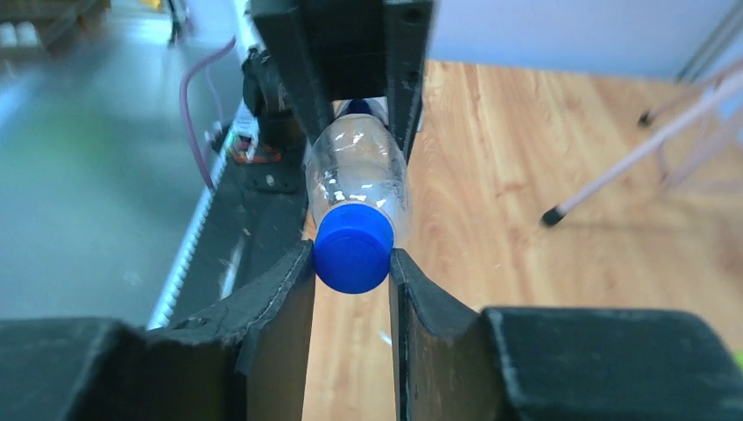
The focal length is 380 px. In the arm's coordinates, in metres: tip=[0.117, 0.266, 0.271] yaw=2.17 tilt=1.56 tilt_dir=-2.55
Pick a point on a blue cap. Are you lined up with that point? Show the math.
Blue cap: at (354, 241)
Where the gripper would land, going straight down: (352, 253)
Gap right in the image ≈ -0.001 m
Gap up in the image ≈ -0.004 m
Image right, in the arm's axes = (cos(yaw), sin(yaw)) = (cos(2.17), sin(2.17)) = (-0.564, 0.826)
Image up, in the arm's axes = (-sin(yaw), cos(yaw)) = (-0.826, -0.564)
Move = gap right × image right + gap up × image up = -0.001 × (-0.564, 0.826) + (-0.004) × (-0.826, -0.564) = (0.004, 0.001) m
Goal = tip + move = (0.117, 0.266) + (0.004, 0.001) = (0.121, 0.267) m
Length of the move = √(0.004² + 0.001²) = 0.004 m
Lined up (within 0.02 m)? 0.004 < 0.02, so yes
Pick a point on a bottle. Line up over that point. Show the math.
Bottle: at (357, 168)
Where the gripper would land, going straight down: (352, 253)
Gap right in the image ≈ 0.000 m
Gap up in the image ≈ 0.040 m
Image right, in the arm's axes = (cos(yaw), sin(yaw)) = (cos(2.17), sin(2.17)) = (-0.564, 0.826)
Image up, in the arm's axes = (-sin(yaw), cos(yaw)) = (-0.826, -0.564)
Move = gap right × image right + gap up × image up = 0.000 × (-0.564, 0.826) + 0.040 × (-0.826, -0.564) = (-0.033, -0.023) m
Goal = tip + move = (0.117, 0.266) + (-0.033, -0.023) = (0.084, 0.243) m
Length of the move = √((-0.033)² + (-0.023)²) = 0.040 m
Lined up to begin with (within 0.02 m)? 0.040 ≥ 0.02, so no
